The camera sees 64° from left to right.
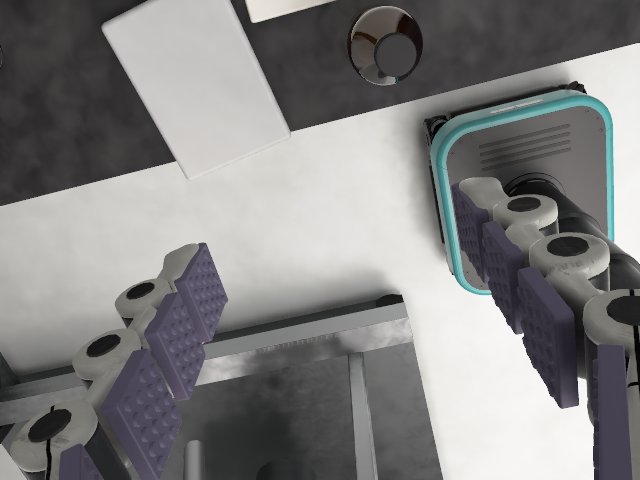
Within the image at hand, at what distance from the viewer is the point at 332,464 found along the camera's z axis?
2.057 m

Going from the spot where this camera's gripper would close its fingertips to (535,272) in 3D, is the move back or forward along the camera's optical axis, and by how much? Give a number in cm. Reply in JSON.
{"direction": "back", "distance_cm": 4.8}

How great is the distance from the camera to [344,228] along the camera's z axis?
1752 millimetres

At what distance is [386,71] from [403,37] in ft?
0.107

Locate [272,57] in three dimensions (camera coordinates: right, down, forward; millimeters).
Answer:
(-60, -232, 652)

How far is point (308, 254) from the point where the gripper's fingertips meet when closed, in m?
1.647

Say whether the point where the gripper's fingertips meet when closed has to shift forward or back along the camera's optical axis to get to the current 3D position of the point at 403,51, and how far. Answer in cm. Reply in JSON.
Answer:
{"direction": "forward", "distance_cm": 32.0}

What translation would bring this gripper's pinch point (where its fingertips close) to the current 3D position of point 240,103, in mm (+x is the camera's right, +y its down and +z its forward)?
(-107, -184, 512)

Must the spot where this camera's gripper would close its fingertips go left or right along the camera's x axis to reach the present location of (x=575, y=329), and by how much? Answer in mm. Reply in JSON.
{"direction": "right", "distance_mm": 45}

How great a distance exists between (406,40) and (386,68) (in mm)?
29

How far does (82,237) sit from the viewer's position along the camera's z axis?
1.770 metres

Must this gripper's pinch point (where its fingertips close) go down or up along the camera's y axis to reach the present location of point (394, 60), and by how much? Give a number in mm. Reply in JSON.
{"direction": "up", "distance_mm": 173}

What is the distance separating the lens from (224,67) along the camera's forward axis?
2.109ft

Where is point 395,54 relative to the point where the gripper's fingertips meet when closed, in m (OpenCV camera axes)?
(0.065, -0.178, 0.321)

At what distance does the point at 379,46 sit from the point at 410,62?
1.27 inches

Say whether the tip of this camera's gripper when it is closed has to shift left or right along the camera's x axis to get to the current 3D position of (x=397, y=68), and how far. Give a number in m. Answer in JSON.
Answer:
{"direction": "right", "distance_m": 0.068}

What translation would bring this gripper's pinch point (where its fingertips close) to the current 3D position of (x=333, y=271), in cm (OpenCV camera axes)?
(4.4, 10.4, 167.5)

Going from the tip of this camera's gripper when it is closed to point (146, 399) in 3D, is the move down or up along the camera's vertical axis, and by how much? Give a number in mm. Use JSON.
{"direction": "down", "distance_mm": 26}

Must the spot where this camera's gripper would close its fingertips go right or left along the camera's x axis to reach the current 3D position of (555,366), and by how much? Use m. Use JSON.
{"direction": "right", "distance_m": 0.039}

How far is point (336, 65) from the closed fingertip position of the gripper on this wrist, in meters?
0.556
